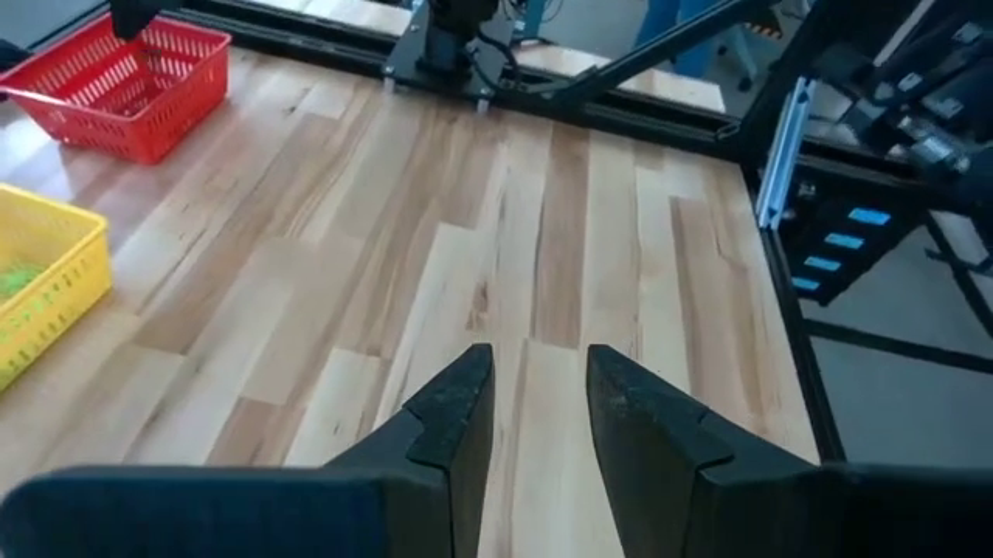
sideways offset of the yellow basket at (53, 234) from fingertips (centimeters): 31.0 to the left
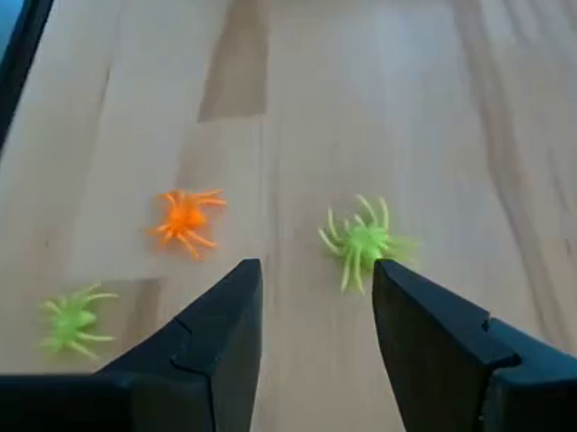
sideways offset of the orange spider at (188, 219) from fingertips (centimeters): 4.7 to the left
